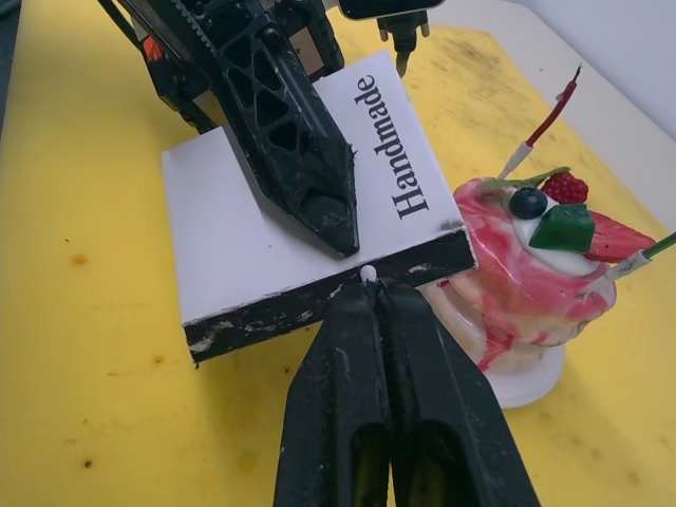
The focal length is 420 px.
Can you tell how far the match @ [368, 275] is from the camera, in centimeters? about 10.7 cm
Depth reading at the spot at [310, 274], in centimeters? about 11.2 cm
How far is the spot at [256, 398] to the match @ [368, 275], in centimeters? about 8.8 cm
From the spot at [596, 245], how far is the spot at [310, 274], in centimeters? about 12.2 cm
In the actual world, the spot at [19, 181] is how far from the spot at [288, 135], in centimeters? about 15.2 cm
